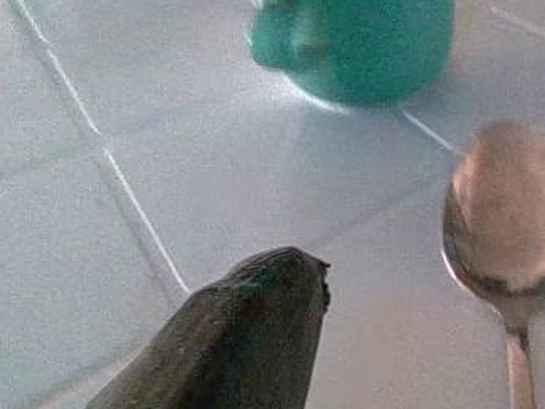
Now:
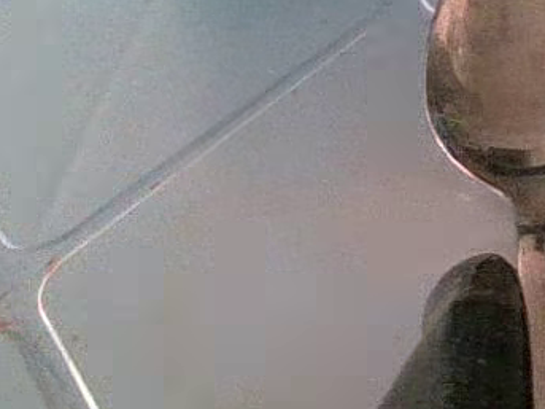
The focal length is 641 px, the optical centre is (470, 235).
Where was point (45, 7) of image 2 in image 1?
[207, 131]
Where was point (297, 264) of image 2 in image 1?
[383, 331]
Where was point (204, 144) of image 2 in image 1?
[321, 243]
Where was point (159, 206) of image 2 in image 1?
hidden
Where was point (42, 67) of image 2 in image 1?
[206, 173]
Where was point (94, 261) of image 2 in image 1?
hidden
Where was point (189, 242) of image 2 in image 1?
hidden
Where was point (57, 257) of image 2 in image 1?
hidden
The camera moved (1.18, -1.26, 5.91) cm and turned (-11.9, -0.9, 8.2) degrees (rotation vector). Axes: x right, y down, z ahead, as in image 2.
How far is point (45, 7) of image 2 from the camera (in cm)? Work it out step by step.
In image 1: (207, 131)
Lens distortion: small
Corrected for the turn = (207, 131) rotated by (11.9, 0.9, -8.2) degrees = (183, 30)
Shift in x = 183 - 45 = 138 px
Pixels from centre = 183 - 470 = -287 px
Depth = (focal length · move right - pixels from centre · move ahead) / shift = (641 · 1.18 - (-287) · 5.91) / 138 = (756.38 - (-1696.17)) / 138 = 2452.55 / 138 = 17.8 cm
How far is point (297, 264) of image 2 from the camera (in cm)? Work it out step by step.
In image 1: (383, 331)
Lens distortion: small
Corrected for the turn = (383, 331) rotated by (11.9, 0.9, -8.2) degrees = (399, 208)
Shift in x = 399 - 297 = 102 px
Pixels from centre = 399 - 470 = -71 px
Depth = (focal length · move right - pixels from centre · move ahead) / shift = (641 · 1.18 - (-71) · 5.91) / 102 = (756.38 - (-419.61)) / 102 = 1175.99 / 102 = 11.5 cm
